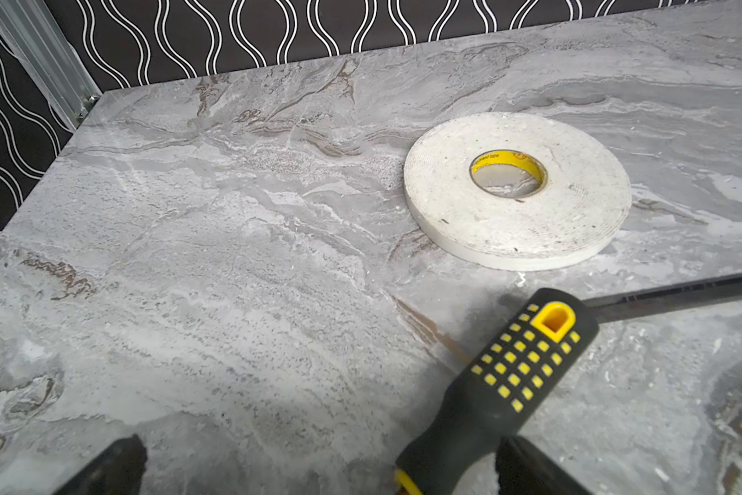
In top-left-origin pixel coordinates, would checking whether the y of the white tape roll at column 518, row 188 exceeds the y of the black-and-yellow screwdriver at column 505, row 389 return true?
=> no
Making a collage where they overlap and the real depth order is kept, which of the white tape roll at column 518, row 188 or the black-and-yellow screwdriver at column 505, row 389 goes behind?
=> the white tape roll
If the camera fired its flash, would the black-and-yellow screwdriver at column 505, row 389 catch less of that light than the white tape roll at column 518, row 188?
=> no
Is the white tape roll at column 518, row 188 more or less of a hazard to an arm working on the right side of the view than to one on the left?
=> more
